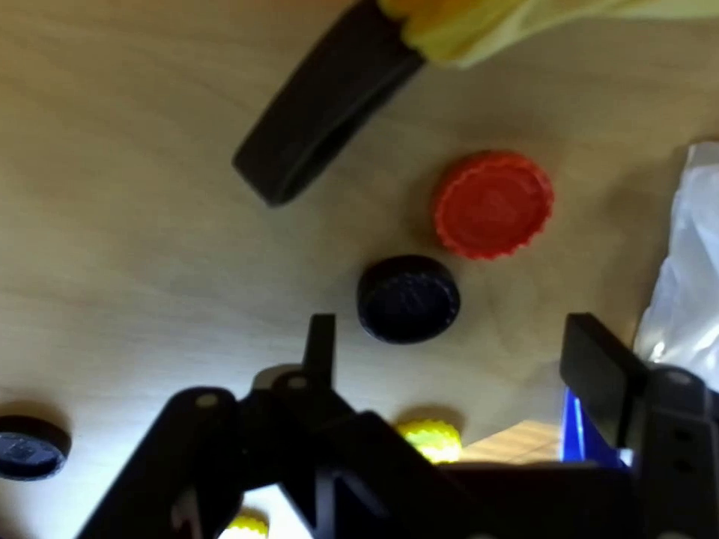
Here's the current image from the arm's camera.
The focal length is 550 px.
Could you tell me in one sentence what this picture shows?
A black robot gripper reaches over a pale surface scattered with small round caps, with a dark strap-like object and some yellow material at the top and a piece of whitish plastic at the right.
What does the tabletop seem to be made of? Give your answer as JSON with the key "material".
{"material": "wood"}
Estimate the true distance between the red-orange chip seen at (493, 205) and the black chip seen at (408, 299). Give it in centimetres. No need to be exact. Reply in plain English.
Roughly 4 centimetres in a straight line.
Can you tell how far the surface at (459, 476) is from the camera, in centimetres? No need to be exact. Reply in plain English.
Close to 9 centimetres.
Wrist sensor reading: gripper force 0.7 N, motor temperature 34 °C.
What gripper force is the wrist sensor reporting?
0.7 N
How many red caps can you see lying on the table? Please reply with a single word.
One
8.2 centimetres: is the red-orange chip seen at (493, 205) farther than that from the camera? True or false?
true
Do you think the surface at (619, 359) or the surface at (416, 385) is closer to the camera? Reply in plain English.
The nearer one is the surface at (619, 359).
